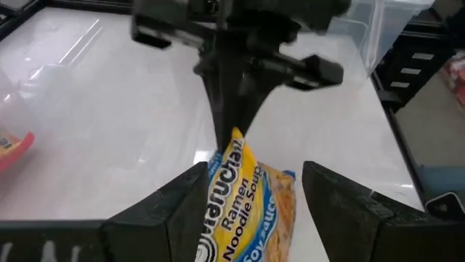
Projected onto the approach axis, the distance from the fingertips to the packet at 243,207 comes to 0.04 m.
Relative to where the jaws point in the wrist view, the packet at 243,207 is 0.05 m down.
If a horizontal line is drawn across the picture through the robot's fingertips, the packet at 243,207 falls below it.
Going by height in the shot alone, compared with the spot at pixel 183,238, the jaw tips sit higher.
